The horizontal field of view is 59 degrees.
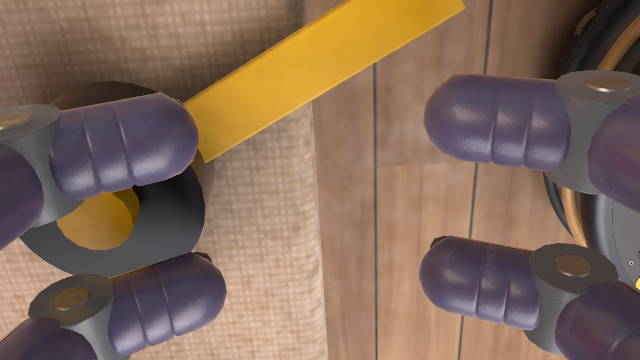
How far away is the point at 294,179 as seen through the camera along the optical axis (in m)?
0.18

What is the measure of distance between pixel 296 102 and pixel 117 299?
68 mm

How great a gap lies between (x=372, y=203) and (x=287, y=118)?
868 mm

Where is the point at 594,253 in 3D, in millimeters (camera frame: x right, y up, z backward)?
(66, -18, -135)

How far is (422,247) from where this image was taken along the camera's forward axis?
108.0cm

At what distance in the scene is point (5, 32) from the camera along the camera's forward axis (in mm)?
155

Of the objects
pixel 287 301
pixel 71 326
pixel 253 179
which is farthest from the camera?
pixel 287 301

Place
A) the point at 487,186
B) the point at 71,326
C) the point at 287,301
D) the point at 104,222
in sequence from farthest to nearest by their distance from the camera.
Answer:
1. the point at 487,186
2. the point at 287,301
3. the point at 104,222
4. the point at 71,326

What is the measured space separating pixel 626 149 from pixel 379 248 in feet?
3.25

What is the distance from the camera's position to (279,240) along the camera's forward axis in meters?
0.19

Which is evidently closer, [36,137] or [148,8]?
[36,137]

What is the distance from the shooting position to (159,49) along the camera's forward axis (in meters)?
0.16

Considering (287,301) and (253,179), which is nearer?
(253,179)

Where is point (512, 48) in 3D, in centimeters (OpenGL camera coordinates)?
(30.6, 20.9, -89.8)

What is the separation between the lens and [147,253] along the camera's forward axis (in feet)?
0.54

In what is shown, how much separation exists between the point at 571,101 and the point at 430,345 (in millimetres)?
1174

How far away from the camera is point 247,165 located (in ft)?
0.58

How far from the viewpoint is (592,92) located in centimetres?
10.7

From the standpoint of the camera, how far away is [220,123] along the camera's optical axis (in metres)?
0.16

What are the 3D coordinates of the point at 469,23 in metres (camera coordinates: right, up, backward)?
(0.232, 0.243, -0.877)

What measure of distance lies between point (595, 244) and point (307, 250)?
0.70 metres

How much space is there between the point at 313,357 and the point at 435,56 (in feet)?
2.48

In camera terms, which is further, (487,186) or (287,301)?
(487,186)
